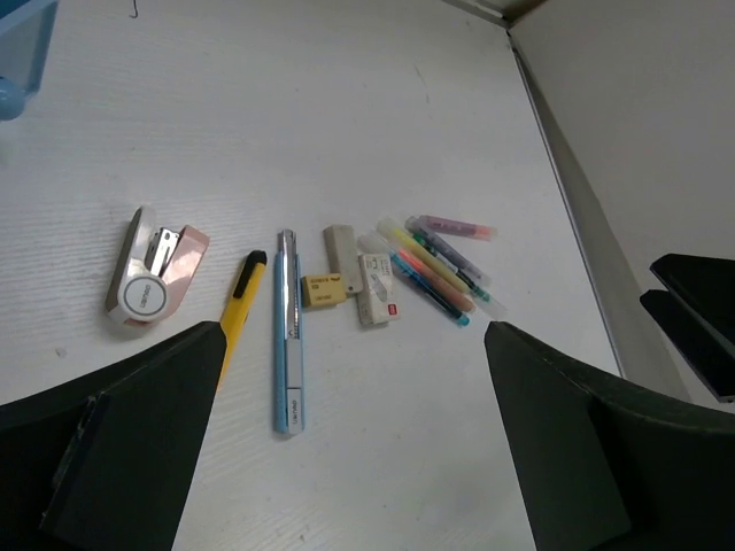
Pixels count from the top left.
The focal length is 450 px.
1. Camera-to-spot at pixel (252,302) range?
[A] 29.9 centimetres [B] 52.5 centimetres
[A] 29.9 centimetres
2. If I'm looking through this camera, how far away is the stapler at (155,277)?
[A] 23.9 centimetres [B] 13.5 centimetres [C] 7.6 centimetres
[A] 23.9 centimetres
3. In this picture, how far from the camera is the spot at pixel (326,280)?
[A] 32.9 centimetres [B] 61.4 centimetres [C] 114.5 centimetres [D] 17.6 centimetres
[A] 32.9 centimetres
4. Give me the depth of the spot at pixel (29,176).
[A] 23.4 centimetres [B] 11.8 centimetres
[A] 23.4 centimetres
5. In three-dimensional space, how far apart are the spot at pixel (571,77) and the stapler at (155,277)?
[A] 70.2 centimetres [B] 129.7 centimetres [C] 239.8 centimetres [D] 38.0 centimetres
[A] 70.2 centimetres
